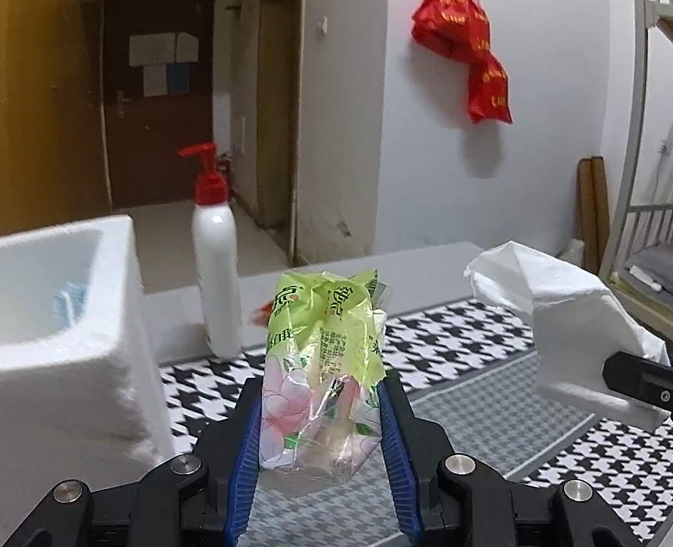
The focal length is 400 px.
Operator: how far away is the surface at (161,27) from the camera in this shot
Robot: 2.85 meters or so.
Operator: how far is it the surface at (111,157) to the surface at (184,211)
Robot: It's about 0.90 meters.
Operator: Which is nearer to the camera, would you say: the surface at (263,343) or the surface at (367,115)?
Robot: The surface at (263,343), I think.
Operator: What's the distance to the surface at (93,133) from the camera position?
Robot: Its depth is about 2.56 meters.
